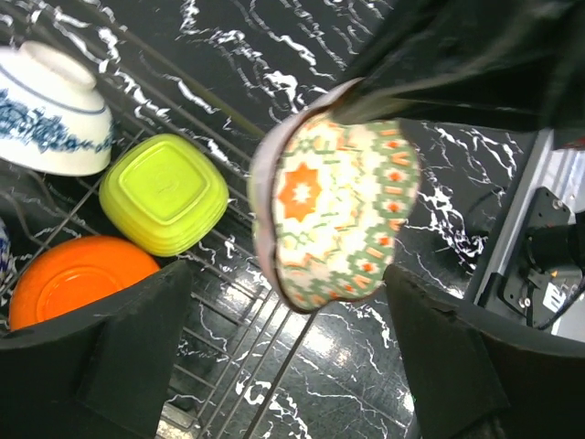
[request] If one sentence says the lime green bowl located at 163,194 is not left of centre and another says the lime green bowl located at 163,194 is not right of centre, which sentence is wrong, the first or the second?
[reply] The first.
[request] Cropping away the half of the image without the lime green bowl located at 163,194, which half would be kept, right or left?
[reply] Left.
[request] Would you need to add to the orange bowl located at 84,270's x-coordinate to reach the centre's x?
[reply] Yes.
